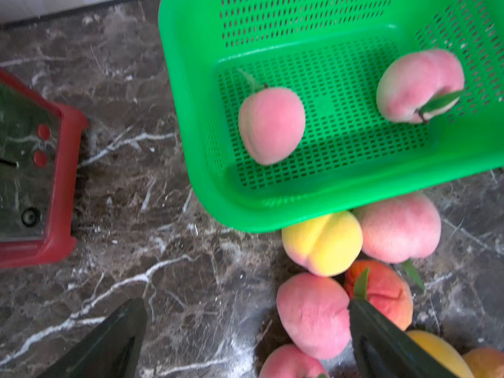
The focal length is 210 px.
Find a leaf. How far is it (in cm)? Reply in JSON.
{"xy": [410, 269], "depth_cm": 22.8}
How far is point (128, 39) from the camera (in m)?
0.311
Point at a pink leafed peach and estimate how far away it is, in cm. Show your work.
Location: (425, 75)
Edge pixels: (397, 60), (430, 99)
Span in the image = sqrt((430 - 397)^2 + (99 - 60)^2) = 51 px
True span ≈ 5.8 cm
Distance = focal length * true span / span in the image = 210 * 5.8 / 51 = 23.9 cm
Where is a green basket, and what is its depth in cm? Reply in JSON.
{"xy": [322, 49], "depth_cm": 31.4}
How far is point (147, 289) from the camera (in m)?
0.264
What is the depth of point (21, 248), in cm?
20.6
